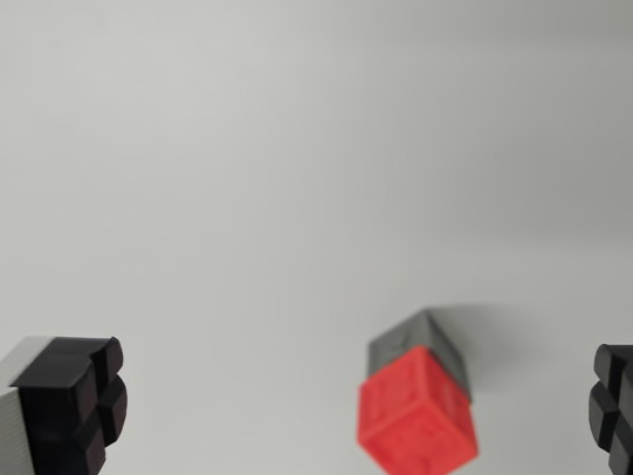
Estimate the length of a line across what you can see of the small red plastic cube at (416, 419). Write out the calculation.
True size ≈ 7.4 cm
Endpoints: (368, 452), (461, 390)
Apparent size = √((461 − 368)² + (452 − 390)²) = 112 px
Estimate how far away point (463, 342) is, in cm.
45.5
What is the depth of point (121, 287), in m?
0.448
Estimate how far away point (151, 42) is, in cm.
39.0
